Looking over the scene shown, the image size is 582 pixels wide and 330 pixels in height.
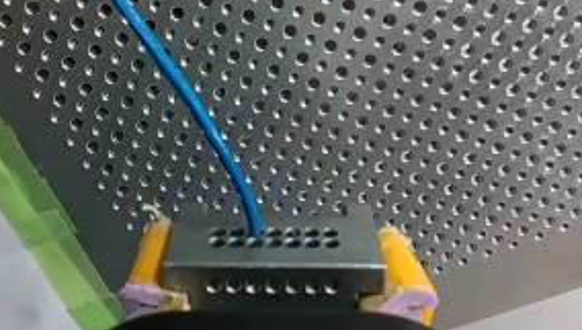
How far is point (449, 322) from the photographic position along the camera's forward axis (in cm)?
53.3

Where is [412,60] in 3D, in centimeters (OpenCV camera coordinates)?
(8.0, -6.9, 40.9)

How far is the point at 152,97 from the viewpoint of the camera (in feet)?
1.354

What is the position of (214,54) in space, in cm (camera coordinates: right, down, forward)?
(-5.0, -7.2, 39.9)

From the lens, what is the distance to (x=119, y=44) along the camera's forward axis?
39.4 cm

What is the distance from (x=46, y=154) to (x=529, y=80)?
0.337m

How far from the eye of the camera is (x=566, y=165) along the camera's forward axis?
45.7cm

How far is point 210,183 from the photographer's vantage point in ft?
1.485

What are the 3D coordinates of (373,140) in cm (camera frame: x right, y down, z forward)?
(5.9, -1.7, 43.9)

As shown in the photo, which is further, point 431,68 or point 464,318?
point 464,318

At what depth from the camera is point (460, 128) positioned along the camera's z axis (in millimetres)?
436

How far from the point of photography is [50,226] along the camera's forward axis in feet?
1.520

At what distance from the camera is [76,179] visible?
1.451 feet

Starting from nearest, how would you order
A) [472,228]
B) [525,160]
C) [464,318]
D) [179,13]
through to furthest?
[179,13], [525,160], [472,228], [464,318]

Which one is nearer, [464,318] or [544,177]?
[544,177]

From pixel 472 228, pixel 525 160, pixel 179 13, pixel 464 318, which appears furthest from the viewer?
pixel 464 318

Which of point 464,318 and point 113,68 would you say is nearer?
point 113,68

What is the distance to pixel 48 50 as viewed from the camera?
0.392 m

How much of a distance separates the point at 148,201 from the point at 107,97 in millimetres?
87

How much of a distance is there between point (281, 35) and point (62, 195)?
0.660 ft

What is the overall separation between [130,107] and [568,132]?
30.9cm

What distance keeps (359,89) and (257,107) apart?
0.071 m

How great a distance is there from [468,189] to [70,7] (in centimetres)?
30.5
